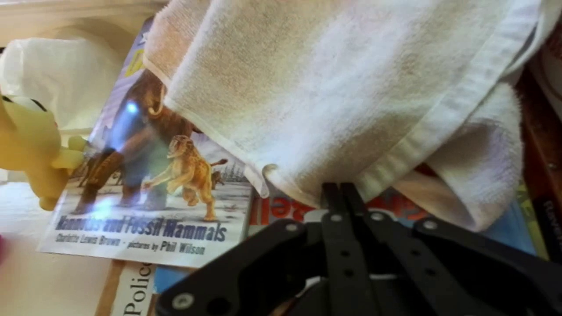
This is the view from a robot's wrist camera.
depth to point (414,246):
10.1 centimetres
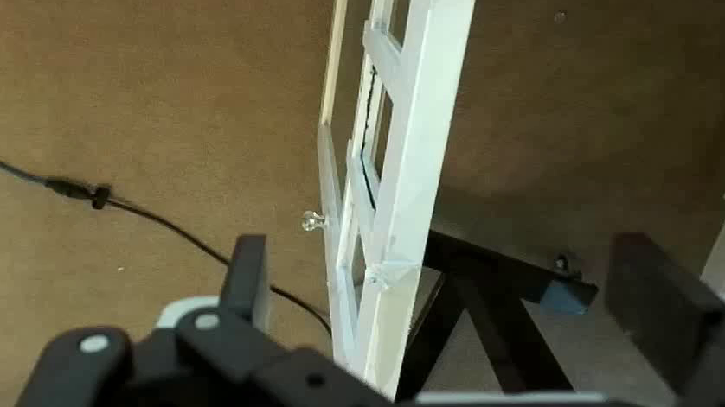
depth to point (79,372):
9.9 centimetres
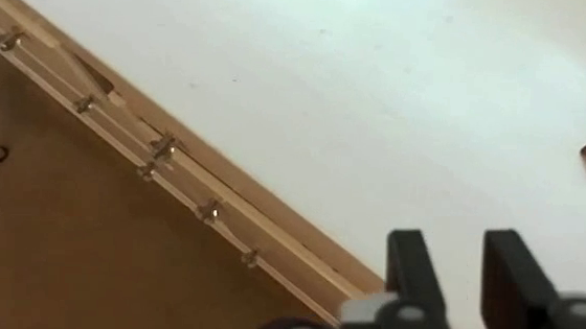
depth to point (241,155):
64.0 centimetres
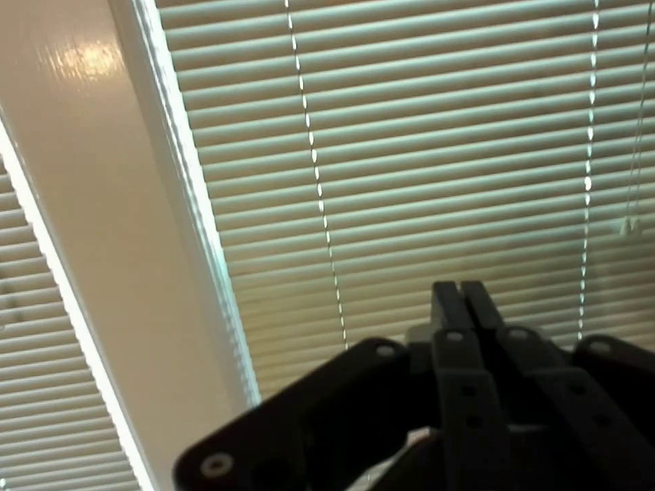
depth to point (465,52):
52.7 centimetres
